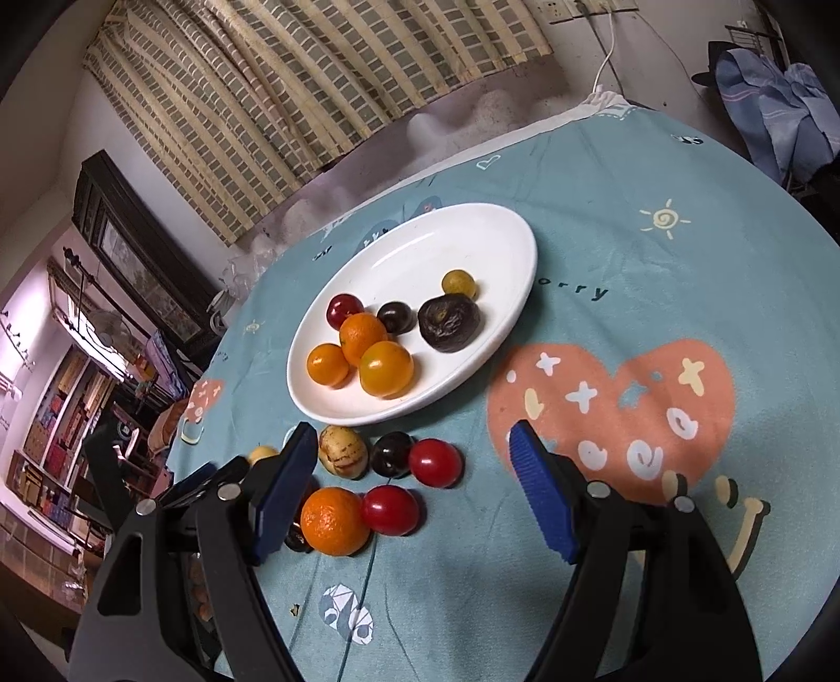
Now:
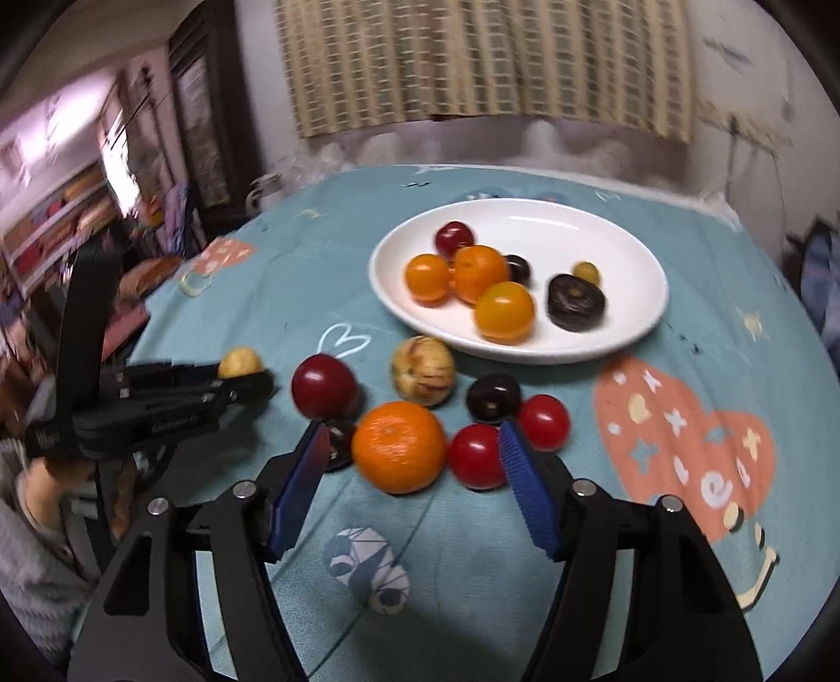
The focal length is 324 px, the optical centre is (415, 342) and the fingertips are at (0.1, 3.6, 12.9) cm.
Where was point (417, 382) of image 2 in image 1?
[334, 465]
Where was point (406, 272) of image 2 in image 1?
[308, 369]
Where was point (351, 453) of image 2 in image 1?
[305, 537]
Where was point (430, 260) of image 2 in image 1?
[320, 351]
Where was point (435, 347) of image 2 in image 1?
[335, 434]
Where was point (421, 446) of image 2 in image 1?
[335, 520]
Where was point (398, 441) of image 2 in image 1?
[319, 522]
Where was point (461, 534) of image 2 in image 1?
[398, 574]
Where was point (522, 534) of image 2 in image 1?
[441, 564]
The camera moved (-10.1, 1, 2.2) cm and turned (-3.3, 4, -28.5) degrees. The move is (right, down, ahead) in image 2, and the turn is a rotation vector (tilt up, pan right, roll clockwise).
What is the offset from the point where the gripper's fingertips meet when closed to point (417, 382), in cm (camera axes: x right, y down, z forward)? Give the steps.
In image 1: (334, 465)
Lens distortion: too large to triangulate
Depth: about 18.0 cm
Right of the camera = (x - centre x) * depth / focal length = (417 - 415) * 18.0 / 324 = 0.1 cm
Down from the camera = (y - centre y) * depth / focal length = (382 - 342) * 18.0 / 324 = 2.2 cm
From the fingertips = (right, down, depth) - fingertips = (0.1, 2.2, 18.0) - (0.1, 3.6, 12.9) = (0.0, -1.4, 5.1) cm
Would closing now pinch that exact spot? no
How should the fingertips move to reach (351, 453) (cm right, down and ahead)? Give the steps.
In image 1: (305, 537)
Lens distortion: too large to triangulate
Depth: about 15.9 cm
Right of the camera: about -3.3 cm
Down from the camera: about 5.8 cm
From the fingertips = (right, down, depth) - fingertips = (-3.3, 5.8, 15.9) - (0.1, 3.6, 12.9) = (-3.4, 2.2, 3.0) cm
Would closing now pinch that exact spot? no
